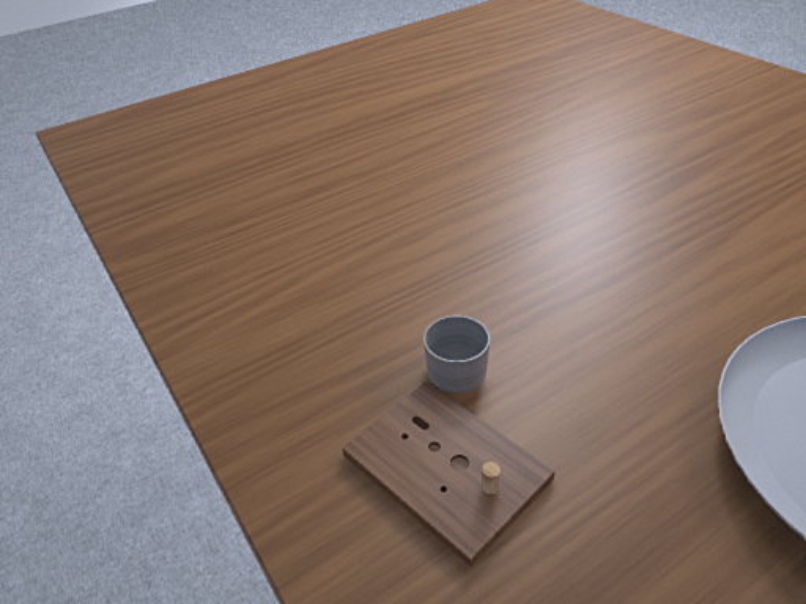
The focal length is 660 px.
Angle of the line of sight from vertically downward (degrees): 49°
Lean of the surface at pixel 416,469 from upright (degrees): 90°
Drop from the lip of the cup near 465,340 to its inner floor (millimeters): 29 mm
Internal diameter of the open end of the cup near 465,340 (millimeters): 46 mm
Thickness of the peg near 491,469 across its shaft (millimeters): 11 mm
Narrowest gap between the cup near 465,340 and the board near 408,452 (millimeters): 6 mm
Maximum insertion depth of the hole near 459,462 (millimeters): 4 mm
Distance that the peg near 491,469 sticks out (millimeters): 19 mm
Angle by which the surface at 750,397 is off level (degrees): 18°
